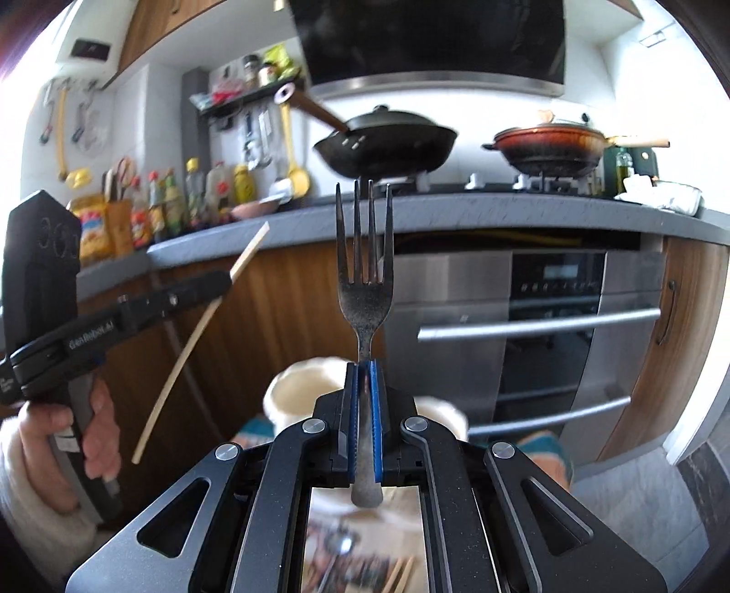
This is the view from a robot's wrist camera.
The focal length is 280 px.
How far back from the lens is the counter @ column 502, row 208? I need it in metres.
0.327

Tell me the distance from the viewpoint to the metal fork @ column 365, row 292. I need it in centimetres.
12.4

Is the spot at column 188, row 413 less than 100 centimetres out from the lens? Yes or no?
Yes

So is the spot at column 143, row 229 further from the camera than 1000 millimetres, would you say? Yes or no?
No

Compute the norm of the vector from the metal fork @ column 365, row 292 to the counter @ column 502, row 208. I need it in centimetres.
29.8

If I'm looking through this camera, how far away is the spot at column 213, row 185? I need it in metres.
0.816

